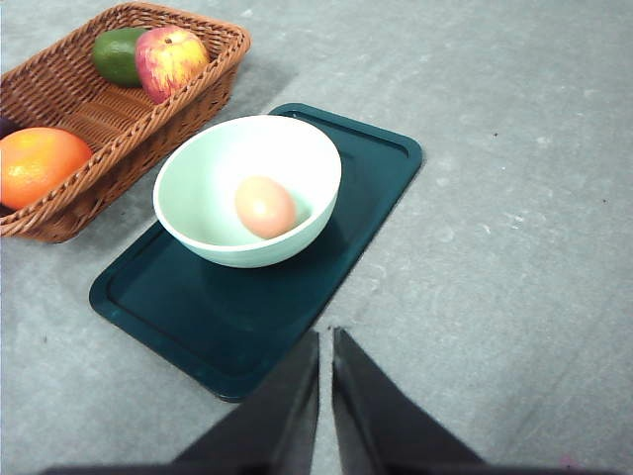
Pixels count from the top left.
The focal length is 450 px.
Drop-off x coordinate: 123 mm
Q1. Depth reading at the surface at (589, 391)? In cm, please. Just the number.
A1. 26.8

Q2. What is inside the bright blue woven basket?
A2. The woven basket is brown, not blue; it holds fruit.

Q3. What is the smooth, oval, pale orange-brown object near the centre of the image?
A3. It is an egg.

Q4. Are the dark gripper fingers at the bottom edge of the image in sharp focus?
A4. No, they are blurred.

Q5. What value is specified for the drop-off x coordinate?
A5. The specified drop-off x coordinate is 123 mm.

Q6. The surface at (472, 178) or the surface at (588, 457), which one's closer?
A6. surface at (588, 457)

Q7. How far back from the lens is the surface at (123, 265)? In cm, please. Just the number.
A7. 34.9

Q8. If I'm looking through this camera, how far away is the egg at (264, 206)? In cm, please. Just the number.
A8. 32.9

